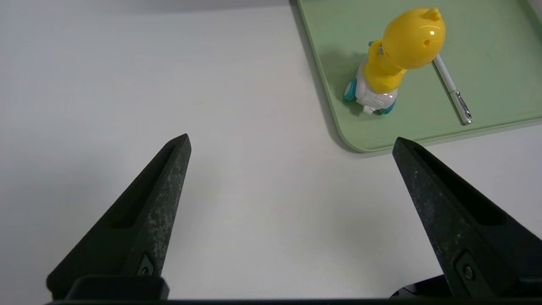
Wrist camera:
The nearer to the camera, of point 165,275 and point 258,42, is point 165,275.
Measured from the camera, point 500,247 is sixty-nine millimetres away.
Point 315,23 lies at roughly three hundred sixty-three millimetres from the camera.
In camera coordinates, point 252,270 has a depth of two hundred sixty-two millimetres.
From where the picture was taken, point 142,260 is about seventy-five millimetres away.
